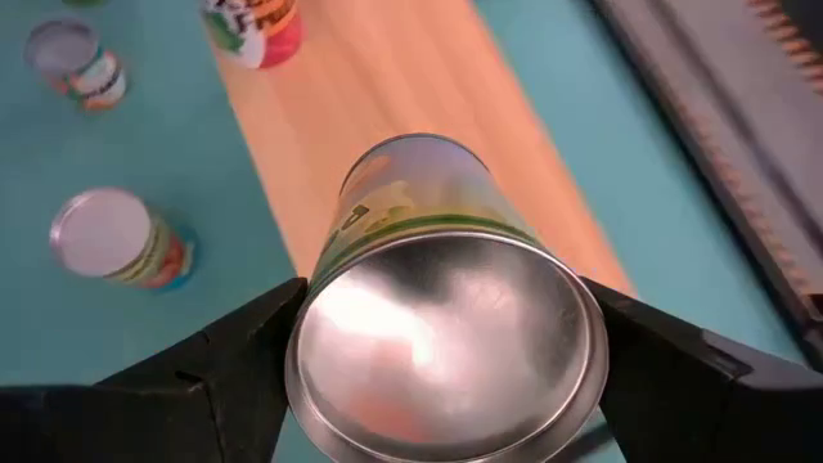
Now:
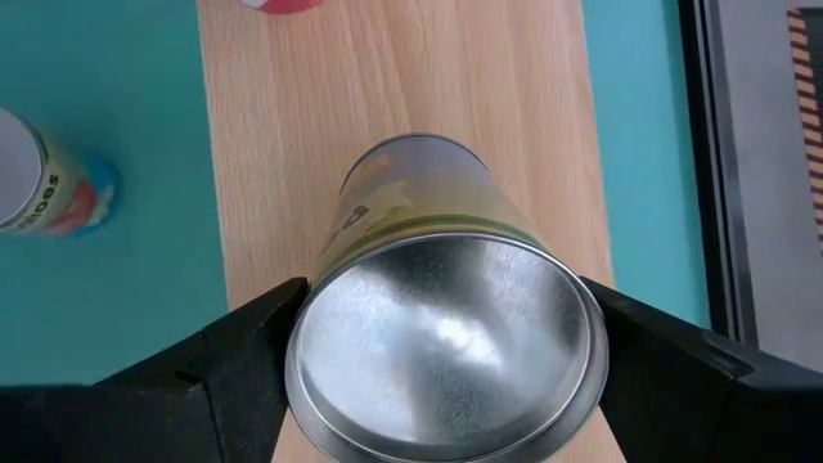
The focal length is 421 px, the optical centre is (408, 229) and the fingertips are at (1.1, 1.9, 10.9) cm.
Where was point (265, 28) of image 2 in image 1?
[266, 79]
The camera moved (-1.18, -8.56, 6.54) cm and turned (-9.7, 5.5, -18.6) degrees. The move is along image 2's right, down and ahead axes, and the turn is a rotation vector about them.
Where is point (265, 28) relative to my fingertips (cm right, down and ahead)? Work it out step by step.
Same point in image 1: (266, 79)
Lens distortion: small
With the camera's turn undone = (266, 79) rotated by (9.7, -5.5, 18.6) degrees = (280, -64)
Shift in y = -64 - 28 = -92 px
Pixels from centre = -64 - 229 = -293 px
Depth = (focal length × move down - pixels from centre × move ahead) / shift = (421 × (-8.56) - (-293) × 6.54) / (-92) = (-3603.76 - (-1916.22)) / (-92) = -1687.54 / (-92) = 18.3 cm
Right of the camera = (x - centre x) × depth / focal length = (265 - 408) × 18.3 / 421 = -6.2 cm
Down from the camera = (y - centre y) × depth / focal length = (28 - 229) × 18.3 / 421 = -8.7 cm
Offset = (right, down, depth) - fingertips = (-6.2, -8.7, 18.3) - (1.1, 1.9, 10.9) = (-7.3, -10.6, 7.4) cm
Between the fingers? no
